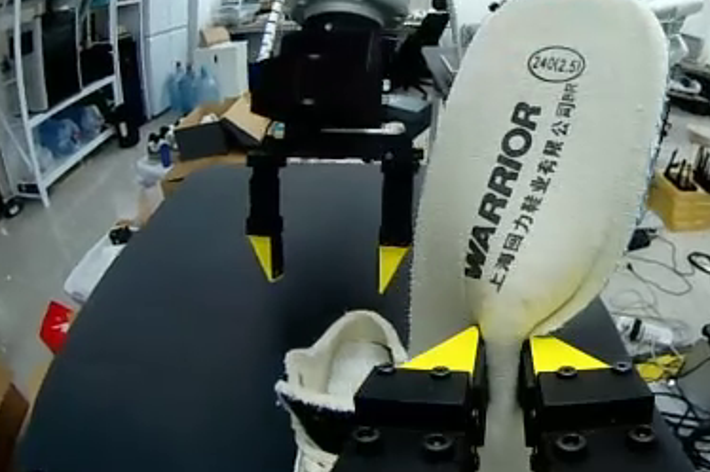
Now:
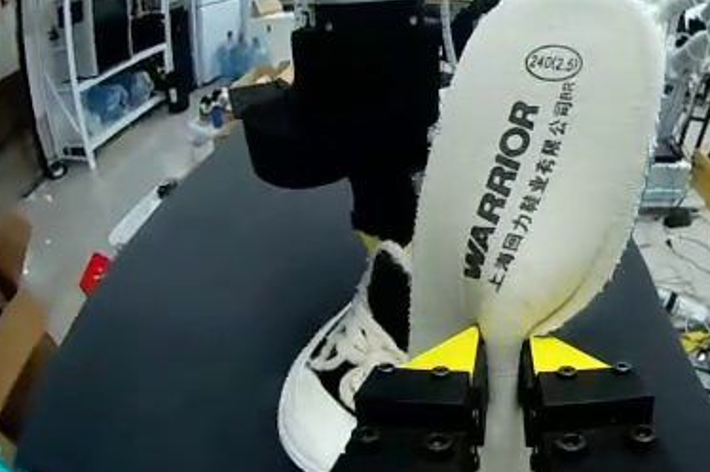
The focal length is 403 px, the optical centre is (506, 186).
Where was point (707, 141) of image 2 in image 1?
[662, 159]
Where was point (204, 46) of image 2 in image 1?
[153, 77]
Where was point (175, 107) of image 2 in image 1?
[126, 141]
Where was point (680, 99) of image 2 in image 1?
hidden
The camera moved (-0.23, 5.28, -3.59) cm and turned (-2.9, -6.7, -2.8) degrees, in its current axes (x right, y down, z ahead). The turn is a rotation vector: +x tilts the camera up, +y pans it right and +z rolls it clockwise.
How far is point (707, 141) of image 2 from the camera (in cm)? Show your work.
Same point in image 1: (662, 159)
Lens distortion: too large to triangulate
Depth ~ 252.6 cm
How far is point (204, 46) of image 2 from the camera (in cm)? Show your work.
Same point in image 1: (153, 77)
Lens distortion: too large to triangulate
Depth ~ 279.2 cm
